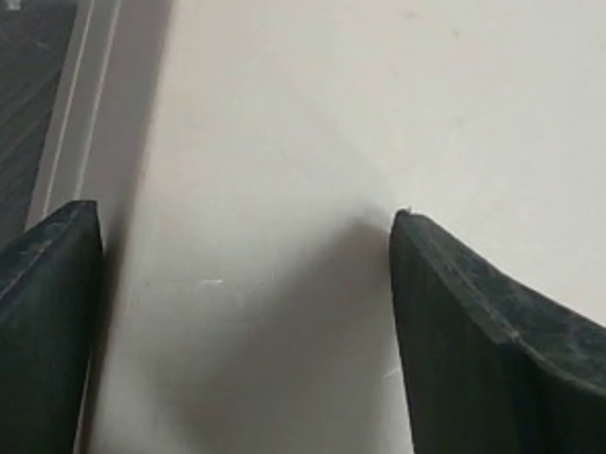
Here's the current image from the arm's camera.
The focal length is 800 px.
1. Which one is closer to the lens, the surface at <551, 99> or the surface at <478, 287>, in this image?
the surface at <478, 287>
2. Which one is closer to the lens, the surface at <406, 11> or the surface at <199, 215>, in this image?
the surface at <199, 215>
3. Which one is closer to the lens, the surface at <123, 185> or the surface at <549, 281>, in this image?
the surface at <123, 185>
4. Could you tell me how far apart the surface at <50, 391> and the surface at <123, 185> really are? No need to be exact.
39 millimetres
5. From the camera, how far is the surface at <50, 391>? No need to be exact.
111 millimetres
